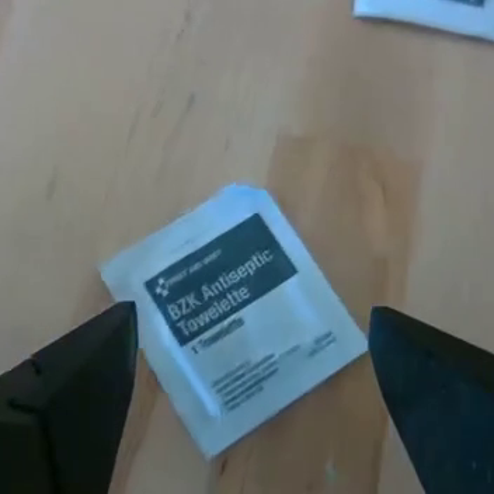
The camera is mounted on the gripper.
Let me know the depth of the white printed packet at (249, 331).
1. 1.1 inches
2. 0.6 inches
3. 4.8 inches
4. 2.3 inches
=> 3.
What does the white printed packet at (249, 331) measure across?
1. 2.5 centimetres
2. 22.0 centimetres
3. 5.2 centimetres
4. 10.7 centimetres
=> 3.
